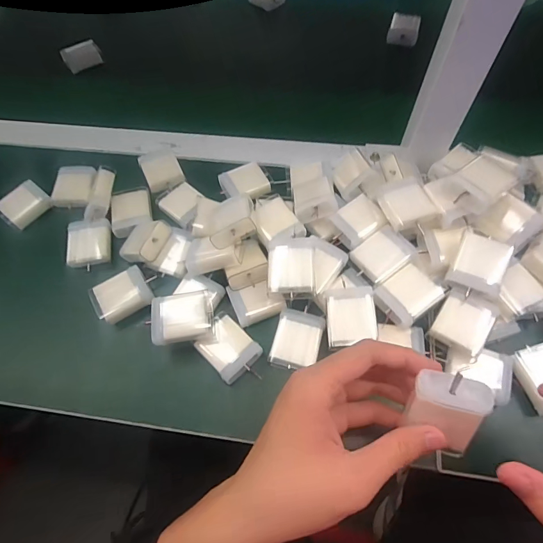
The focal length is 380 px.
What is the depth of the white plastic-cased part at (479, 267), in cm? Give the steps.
Endpoints: (490, 238), (469, 289)
Actual span ~ 4.7 cm
Span in the image = sqrt((490 - 469)**2 + (289 - 238)**2) = 55 px
Distance = focal length * actual span / span in the image = 380 * 4.7 / 55 = 32.5 cm
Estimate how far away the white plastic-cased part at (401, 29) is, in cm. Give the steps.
Endpoints: (406, 14), (400, 46)
Actual span ~ 4.7 cm
Span in the image = sqrt((406 - 400)**2 + (46 - 14)**2) = 33 px
Distance = focal length * actual span / span in the image = 380 * 4.7 / 33 = 54.1 cm
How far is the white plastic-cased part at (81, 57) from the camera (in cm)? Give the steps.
Endpoints: (64, 63), (100, 49)
Actual span ~ 5.6 cm
Span in the image = sqrt((100 - 64)**2 + (63 - 49)**2) = 39 px
Distance = focal length * actual span / span in the image = 380 * 5.6 / 39 = 54.6 cm
